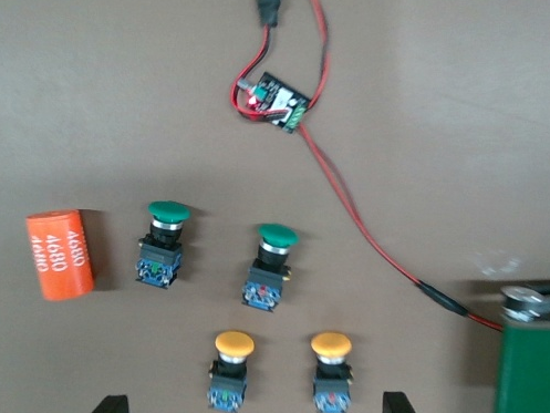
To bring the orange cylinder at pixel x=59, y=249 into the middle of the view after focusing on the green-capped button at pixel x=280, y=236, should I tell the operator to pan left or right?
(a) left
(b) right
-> a
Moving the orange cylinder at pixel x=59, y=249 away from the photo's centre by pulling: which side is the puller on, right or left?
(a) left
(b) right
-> a
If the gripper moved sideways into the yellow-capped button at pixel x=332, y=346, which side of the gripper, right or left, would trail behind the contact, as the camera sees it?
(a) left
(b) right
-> a
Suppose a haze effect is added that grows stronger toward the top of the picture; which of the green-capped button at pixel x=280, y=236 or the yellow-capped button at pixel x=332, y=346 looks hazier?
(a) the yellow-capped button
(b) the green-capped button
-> b
